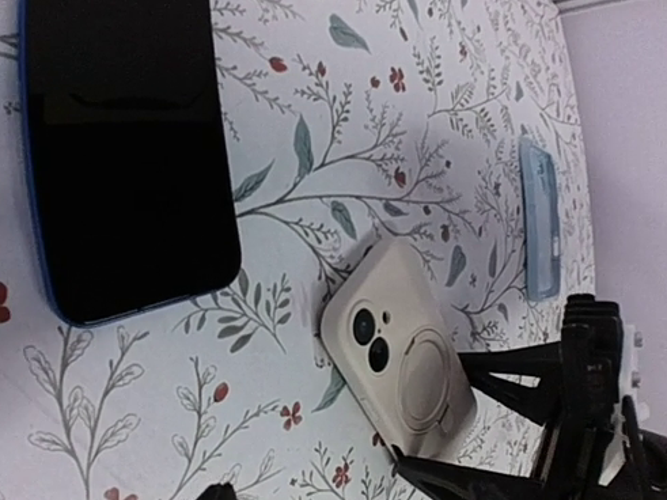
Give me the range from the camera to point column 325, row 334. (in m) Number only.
0.204
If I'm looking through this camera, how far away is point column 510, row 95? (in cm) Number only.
39.3
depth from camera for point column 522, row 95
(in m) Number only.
0.421
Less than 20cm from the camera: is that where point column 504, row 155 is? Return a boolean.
false
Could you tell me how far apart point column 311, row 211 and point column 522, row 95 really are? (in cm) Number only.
32.4
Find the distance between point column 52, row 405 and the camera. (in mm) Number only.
120
